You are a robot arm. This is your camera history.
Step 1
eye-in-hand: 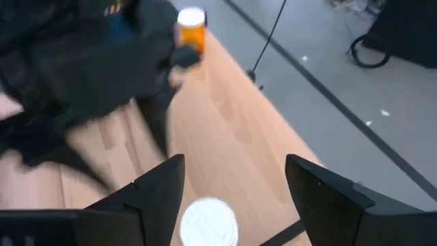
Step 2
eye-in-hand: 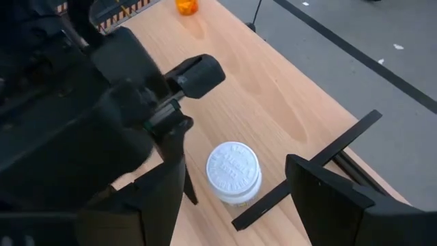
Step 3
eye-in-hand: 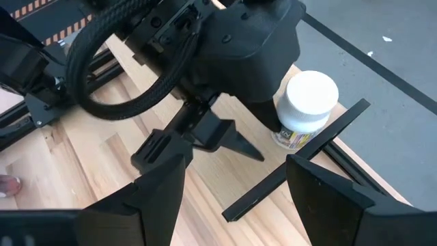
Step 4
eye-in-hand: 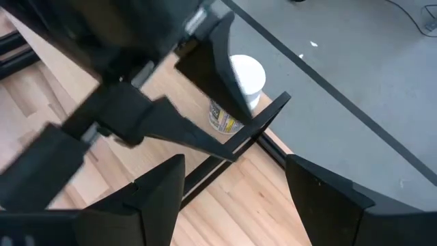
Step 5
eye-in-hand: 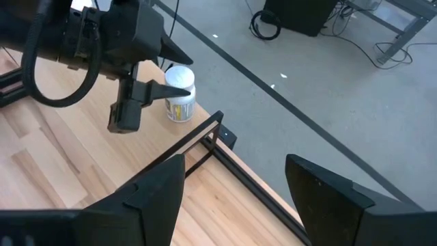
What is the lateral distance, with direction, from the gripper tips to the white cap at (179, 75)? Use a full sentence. With respect to the gripper tips, the lateral displacement of the white cap at (179, 75) is 6.7 centimeters left.
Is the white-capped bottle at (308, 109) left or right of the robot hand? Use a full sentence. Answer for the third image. Compared with the jaws, the white-capped bottle at (308, 109) is off to the right.
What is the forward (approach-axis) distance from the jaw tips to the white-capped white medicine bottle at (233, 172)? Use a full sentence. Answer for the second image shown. Depth-wise, along the approach, the white-capped white medicine bottle at (233, 172) lies in front of the fingers by 5.9 centimeters.
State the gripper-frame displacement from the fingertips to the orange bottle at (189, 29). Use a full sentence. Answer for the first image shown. The TCP reaches the orange bottle at (189, 29) after a tool-frame translation of 5.7 centimeters left, 7.4 centimeters up and 31.1 centimeters forward.
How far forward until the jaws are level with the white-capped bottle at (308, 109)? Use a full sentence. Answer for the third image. The approach-axis offset between the TCP and the white-capped bottle at (308, 109) is 8.8 centimeters.
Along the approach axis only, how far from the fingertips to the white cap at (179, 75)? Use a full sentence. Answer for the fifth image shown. Measured along the approach axis, the fingertips are short of the white cap at (179, 75) by 23.6 centimeters.
